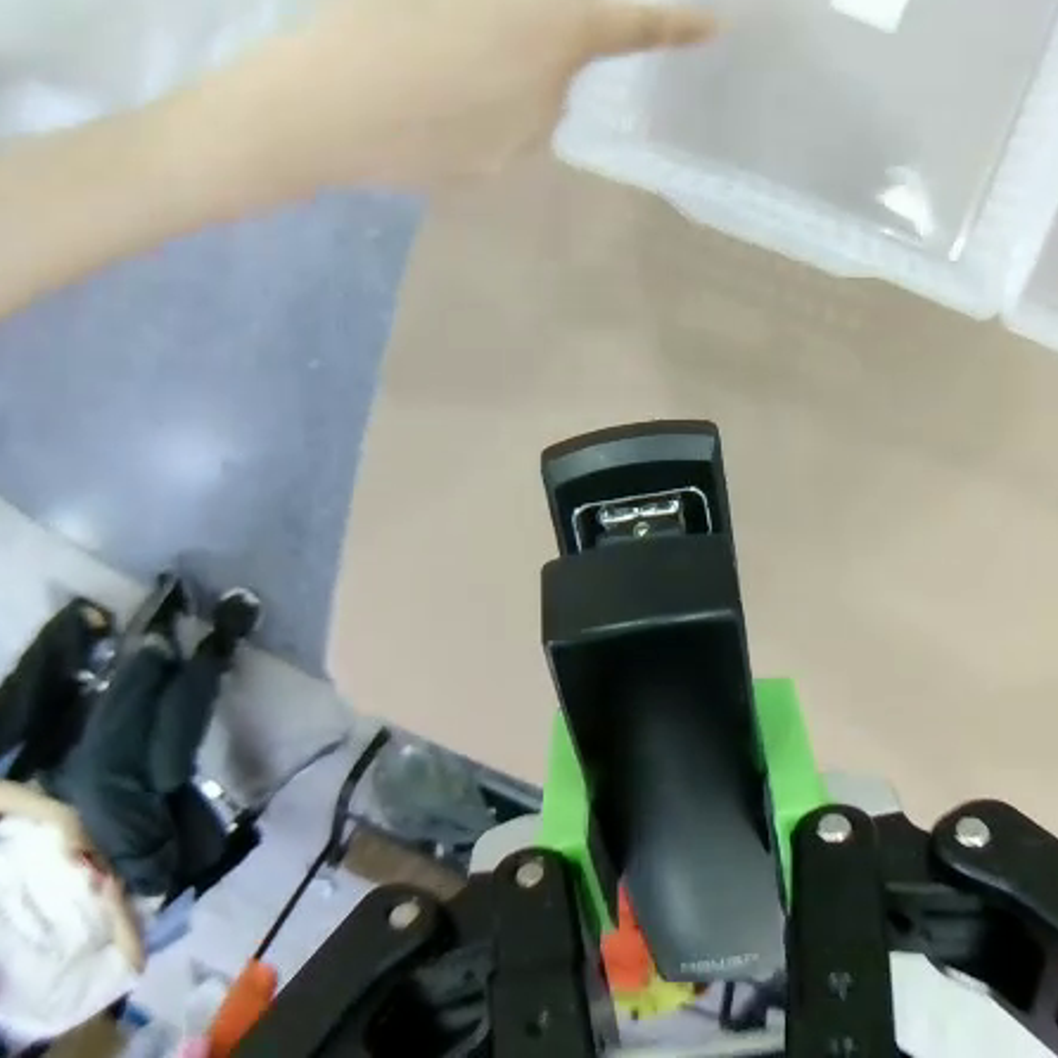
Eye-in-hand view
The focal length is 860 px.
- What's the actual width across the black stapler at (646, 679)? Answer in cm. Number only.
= 2.6
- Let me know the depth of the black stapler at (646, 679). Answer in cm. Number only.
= 11.2
